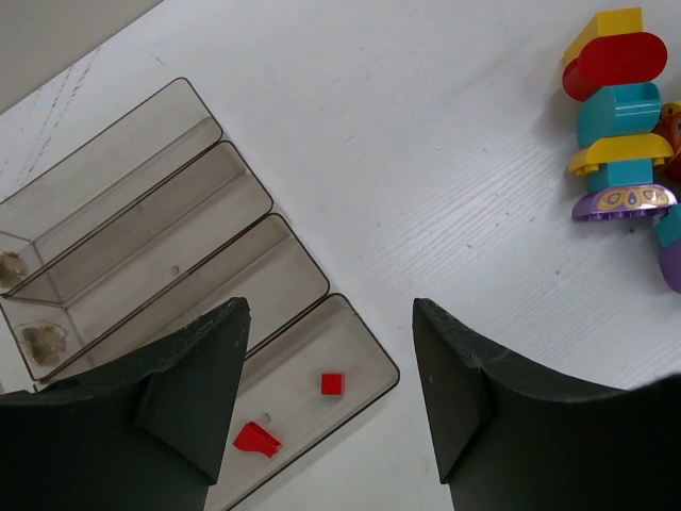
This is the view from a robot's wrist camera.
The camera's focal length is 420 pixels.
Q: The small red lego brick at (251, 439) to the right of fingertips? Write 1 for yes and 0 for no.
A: 0
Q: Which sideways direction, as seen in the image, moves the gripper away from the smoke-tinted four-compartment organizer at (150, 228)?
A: right
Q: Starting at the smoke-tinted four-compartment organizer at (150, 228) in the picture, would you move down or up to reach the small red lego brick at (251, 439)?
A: down
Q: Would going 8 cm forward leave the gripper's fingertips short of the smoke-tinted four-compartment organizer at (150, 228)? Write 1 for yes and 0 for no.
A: 1
